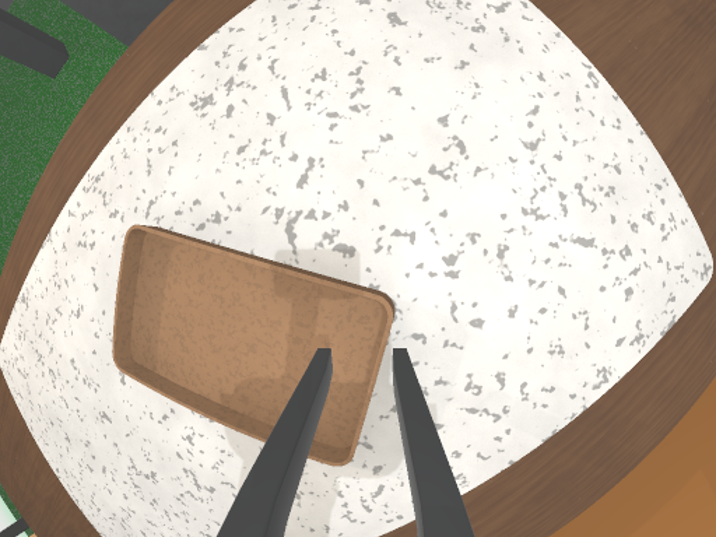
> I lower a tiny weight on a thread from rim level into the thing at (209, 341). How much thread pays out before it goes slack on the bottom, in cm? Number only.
1.8
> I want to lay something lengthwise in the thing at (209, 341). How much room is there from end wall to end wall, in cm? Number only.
18.3
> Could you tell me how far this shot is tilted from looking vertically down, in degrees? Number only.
9
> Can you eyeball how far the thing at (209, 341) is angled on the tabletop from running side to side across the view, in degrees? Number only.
15
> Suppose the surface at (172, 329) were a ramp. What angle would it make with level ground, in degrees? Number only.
0
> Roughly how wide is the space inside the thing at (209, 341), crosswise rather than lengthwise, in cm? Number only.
10.3
